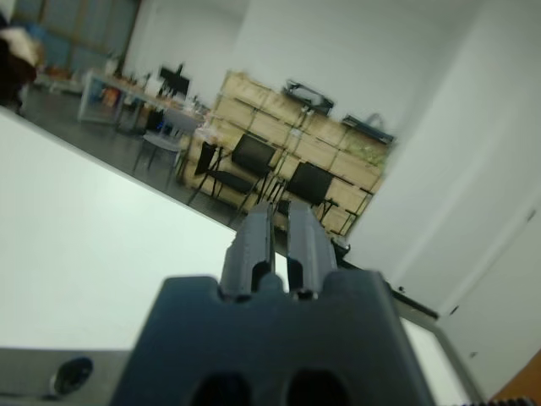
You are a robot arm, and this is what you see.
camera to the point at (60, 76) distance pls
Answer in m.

About 4.27 metres.

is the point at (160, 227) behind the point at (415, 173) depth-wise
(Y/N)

N.

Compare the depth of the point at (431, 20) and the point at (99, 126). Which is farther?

The point at (99, 126).

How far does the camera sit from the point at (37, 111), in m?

About 3.02 metres.

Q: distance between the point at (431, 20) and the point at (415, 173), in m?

About 1.85 metres.

